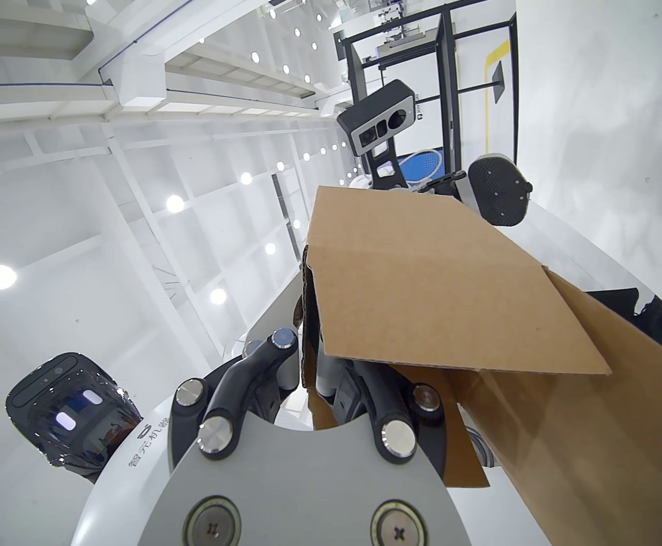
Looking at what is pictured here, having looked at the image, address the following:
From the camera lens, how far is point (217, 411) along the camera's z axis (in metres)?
0.064

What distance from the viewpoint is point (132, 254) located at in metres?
3.063

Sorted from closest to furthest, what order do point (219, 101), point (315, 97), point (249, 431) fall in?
point (249, 431), point (219, 101), point (315, 97)

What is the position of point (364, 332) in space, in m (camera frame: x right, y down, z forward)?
(0.014, 0.021, 0.078)

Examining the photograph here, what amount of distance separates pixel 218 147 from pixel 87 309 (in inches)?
121.52

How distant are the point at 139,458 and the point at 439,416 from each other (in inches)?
13.93

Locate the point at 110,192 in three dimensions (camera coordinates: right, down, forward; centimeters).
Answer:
(-253.9, -89.9, 297.3)

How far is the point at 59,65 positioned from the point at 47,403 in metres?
4.221

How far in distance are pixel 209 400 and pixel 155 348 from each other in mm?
4030

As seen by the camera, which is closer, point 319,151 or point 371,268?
point 371,268

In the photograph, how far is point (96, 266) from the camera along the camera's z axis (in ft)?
9.460

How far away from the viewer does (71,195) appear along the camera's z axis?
2719mm

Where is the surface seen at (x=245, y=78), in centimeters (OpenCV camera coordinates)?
(-128.4, -334.3, 431.6)

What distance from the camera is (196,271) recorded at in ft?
12.506

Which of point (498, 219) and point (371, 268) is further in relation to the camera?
point (498, 219)

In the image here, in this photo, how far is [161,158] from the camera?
3520 mm

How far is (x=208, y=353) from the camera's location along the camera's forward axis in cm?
382.7

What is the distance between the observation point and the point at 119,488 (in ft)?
0.799

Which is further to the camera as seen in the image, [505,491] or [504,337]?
[505,491]

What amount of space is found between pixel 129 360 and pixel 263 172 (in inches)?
152.99

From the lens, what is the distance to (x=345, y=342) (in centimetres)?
7.5

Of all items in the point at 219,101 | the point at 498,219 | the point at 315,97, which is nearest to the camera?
the point at 498,219

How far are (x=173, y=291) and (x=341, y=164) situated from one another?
5.258 metres
